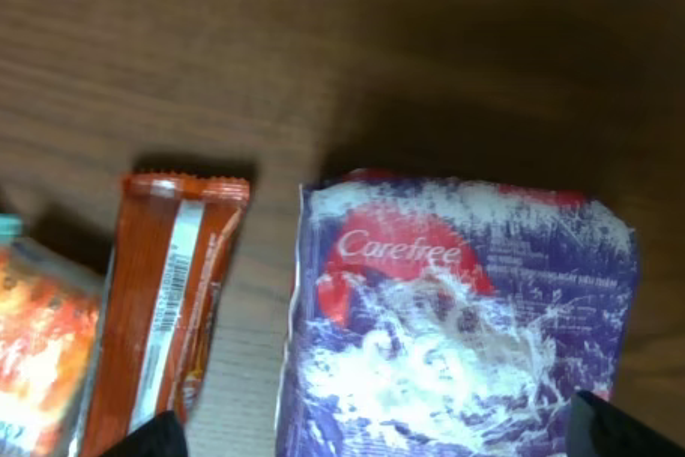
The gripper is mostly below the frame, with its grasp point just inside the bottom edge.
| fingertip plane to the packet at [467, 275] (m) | 0.07 |
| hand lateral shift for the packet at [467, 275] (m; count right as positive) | 0.03 |
